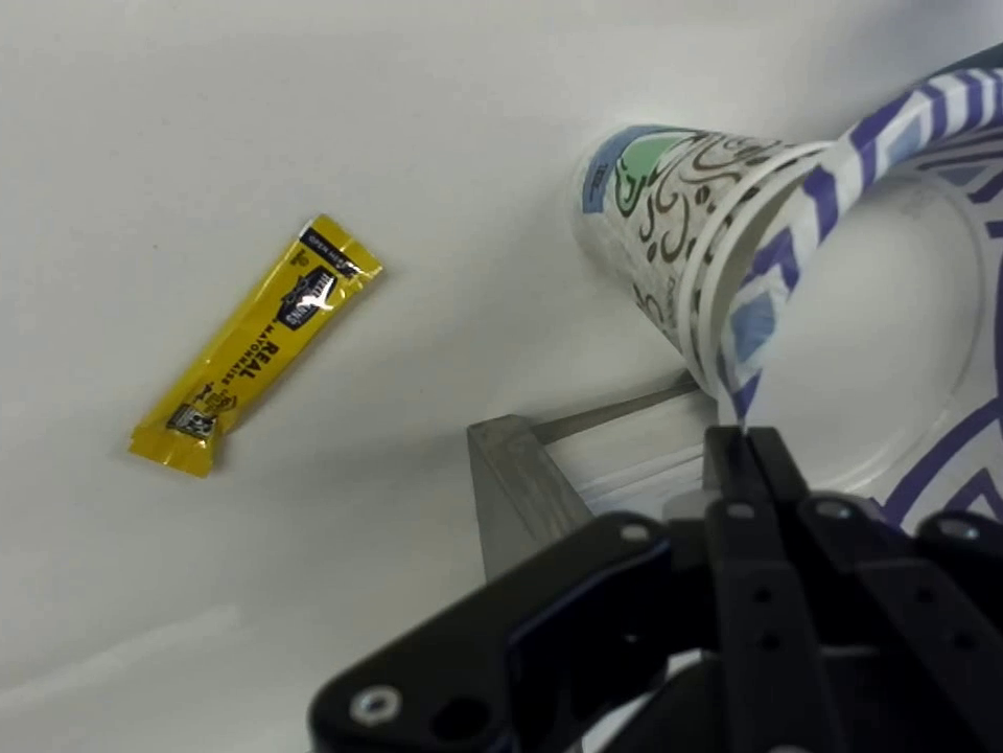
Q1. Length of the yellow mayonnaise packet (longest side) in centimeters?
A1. 11.0cm

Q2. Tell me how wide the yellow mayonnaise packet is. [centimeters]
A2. 2.7cm

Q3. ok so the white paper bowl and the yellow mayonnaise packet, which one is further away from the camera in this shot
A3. The yellow mayonnaise packet

